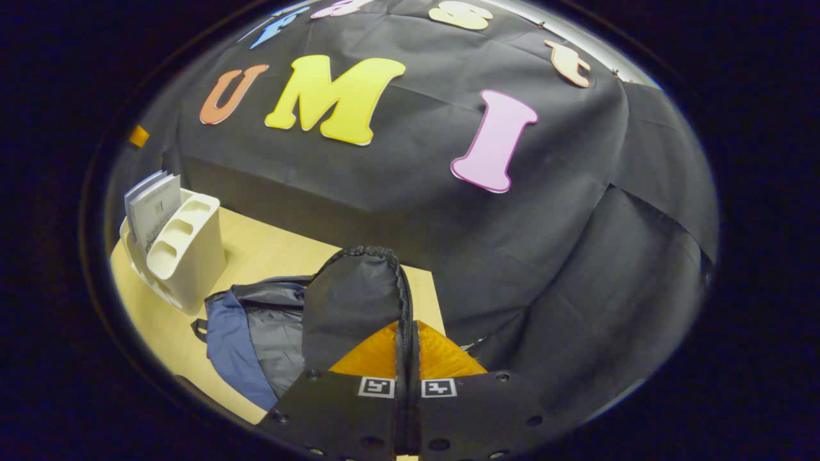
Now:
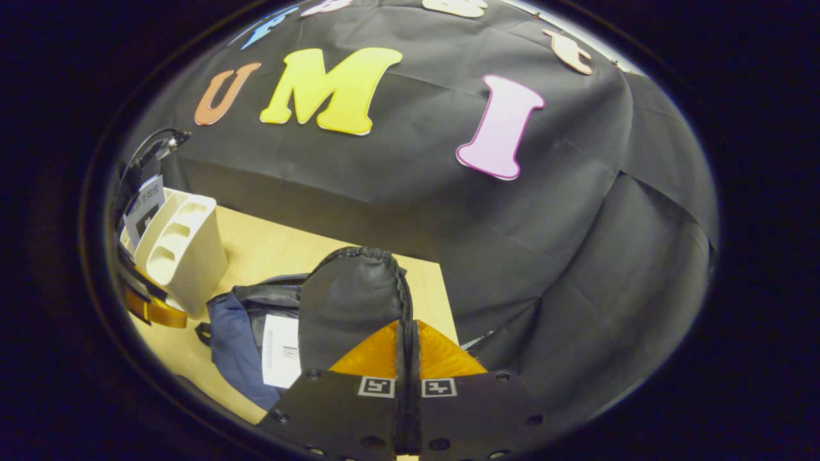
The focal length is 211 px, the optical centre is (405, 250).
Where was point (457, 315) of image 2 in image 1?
[448, 323]
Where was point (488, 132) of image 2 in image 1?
[482, 146]
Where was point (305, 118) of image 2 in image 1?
[309, 125]
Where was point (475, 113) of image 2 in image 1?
[470, 127]
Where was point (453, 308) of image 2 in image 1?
[444, 315]
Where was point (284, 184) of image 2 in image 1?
[285, 188]
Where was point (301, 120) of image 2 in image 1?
[305, 127]
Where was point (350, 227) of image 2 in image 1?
[347, 234]
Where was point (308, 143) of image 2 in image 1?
[311, 149]
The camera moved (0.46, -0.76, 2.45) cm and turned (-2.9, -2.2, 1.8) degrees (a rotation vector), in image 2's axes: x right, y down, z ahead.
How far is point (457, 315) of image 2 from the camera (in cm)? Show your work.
Match in image 1: (448, 323)
Lens distortion: too large to triangulate
Depth by eye ≈ 82.9 cm
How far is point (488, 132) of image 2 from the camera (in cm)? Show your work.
Match in image 1: (482, 146)
Lens distortion: too large to triangulate
Depth by eye ≈ 39.3 cm
